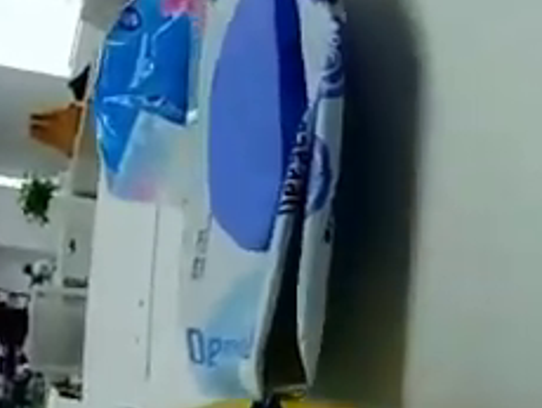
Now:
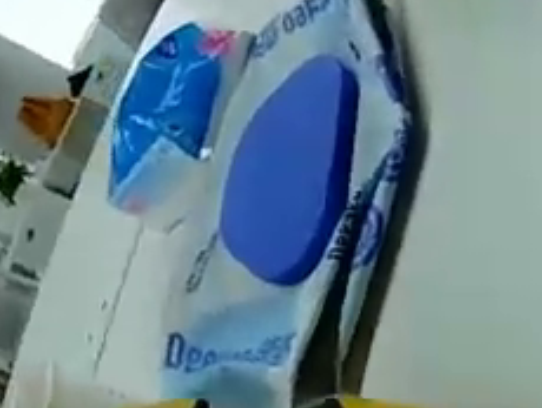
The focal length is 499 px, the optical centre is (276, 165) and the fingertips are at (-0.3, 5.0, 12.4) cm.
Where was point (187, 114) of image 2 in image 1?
[163, 81]
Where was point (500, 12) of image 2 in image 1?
out of view
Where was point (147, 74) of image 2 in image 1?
[114, 52]
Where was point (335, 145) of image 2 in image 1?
[280, 70]
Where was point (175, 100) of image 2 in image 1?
[147, 70]
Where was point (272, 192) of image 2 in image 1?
[241, 142]
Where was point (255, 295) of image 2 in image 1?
[249, 268]
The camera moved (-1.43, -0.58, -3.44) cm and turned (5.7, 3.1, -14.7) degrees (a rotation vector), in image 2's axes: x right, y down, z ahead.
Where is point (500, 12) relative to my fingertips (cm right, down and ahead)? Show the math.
Match in image 1: out of view, so can't triangulate
Depth ≈ 17.0 cm
Right of the camera ≈ 8.5 cm
Down from the camera ≈ -5.8 cm
Offset = (right, down, depth) - fingertips = (8.5, -5.8, 17.0) - (-0.3, 5.0, 12.4) = (8.8, -10.8, 4.6) cm
Would closing now pinch that exact spot? no
